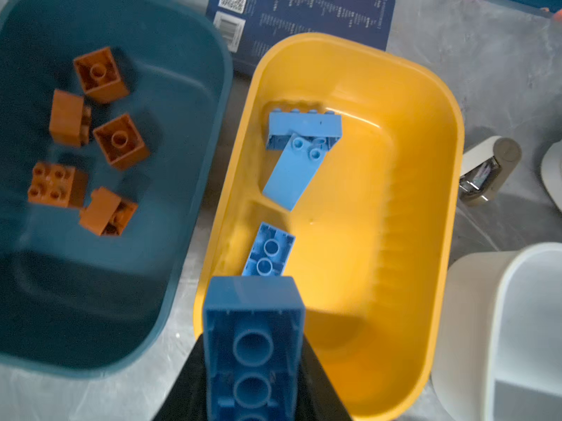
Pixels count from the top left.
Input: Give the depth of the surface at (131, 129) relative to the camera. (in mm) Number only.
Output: 197
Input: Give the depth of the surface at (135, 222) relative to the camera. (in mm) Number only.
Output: 200
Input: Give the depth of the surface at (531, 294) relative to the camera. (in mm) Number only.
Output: 259
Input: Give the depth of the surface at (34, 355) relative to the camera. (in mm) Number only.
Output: 130
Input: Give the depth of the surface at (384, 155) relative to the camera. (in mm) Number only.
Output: 243
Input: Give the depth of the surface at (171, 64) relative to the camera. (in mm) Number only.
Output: 214
